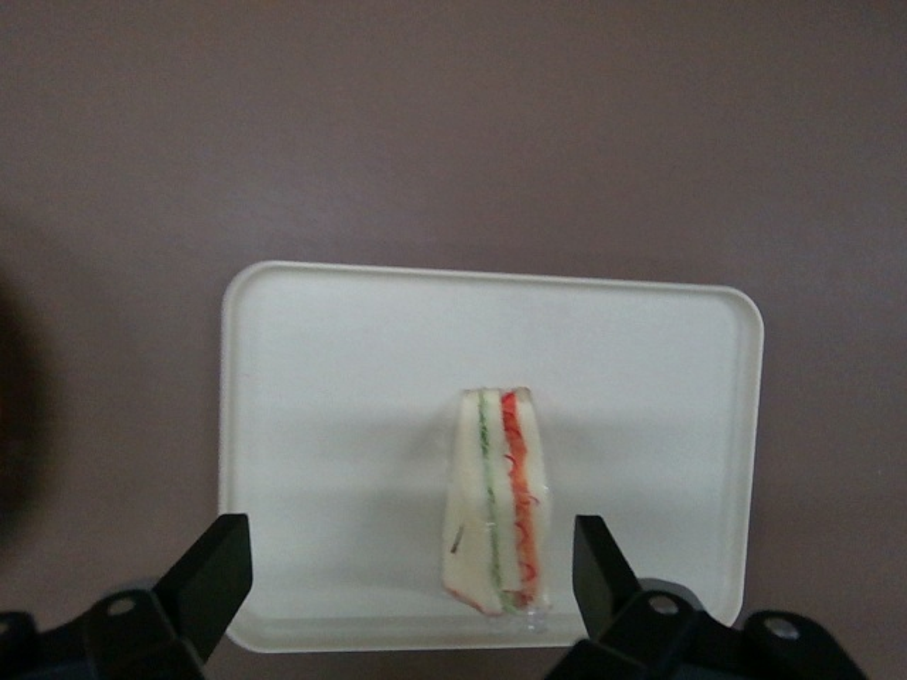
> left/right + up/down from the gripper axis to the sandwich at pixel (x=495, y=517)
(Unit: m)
right: 0.035 m, down: 0.075 m
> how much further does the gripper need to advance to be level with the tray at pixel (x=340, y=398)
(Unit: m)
0.213 m
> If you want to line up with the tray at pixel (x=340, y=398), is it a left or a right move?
left
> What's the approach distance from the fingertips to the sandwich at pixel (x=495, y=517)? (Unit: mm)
151 mm
